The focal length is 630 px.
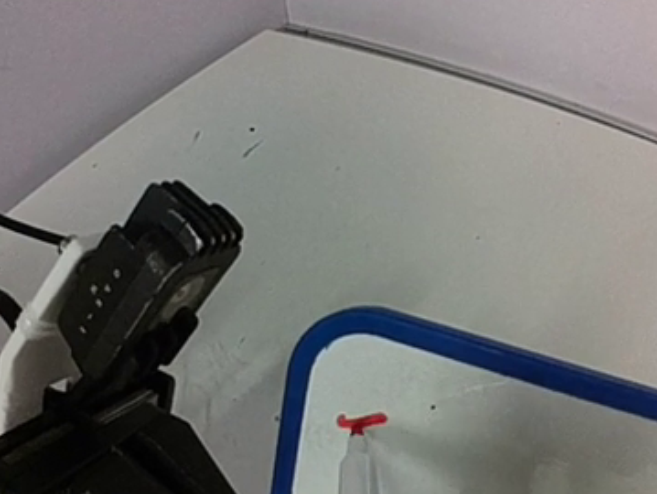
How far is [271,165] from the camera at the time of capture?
1.705 feet

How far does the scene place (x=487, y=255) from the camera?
41.8 centimetres

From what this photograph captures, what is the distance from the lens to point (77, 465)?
0.158m

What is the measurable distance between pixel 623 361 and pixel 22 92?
0.533 meters

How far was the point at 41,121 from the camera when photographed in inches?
21.69

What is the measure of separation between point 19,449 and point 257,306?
258 millimetres

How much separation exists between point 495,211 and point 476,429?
13.43 inches

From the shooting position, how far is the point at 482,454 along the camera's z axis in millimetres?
126

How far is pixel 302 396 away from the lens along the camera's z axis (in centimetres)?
14.0

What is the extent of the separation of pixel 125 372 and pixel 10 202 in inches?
18.44

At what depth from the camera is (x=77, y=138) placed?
1.940 feet

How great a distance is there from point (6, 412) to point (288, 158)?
38.5cm

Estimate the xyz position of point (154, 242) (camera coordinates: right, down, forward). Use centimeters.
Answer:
(-4.1, -0.1, 14.5)

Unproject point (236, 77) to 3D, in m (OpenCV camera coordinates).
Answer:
(-0.096, -0.177, 0.641)

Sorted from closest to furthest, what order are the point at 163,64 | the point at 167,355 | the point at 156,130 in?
the point at 167,355 → the point at 156,130 → the point at 163,64

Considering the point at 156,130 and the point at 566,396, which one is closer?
the point at 566,396

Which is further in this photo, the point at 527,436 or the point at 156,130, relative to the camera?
the point at 156,130

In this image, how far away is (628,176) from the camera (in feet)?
1.516

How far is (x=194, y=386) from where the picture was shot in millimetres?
369

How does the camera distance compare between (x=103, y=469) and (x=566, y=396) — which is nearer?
(x=566, y=396)

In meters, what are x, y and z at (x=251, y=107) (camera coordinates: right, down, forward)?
(-0.074, -0.134, 0.591)

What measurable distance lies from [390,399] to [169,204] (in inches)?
2.75

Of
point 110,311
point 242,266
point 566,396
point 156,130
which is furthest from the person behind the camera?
point 156,130
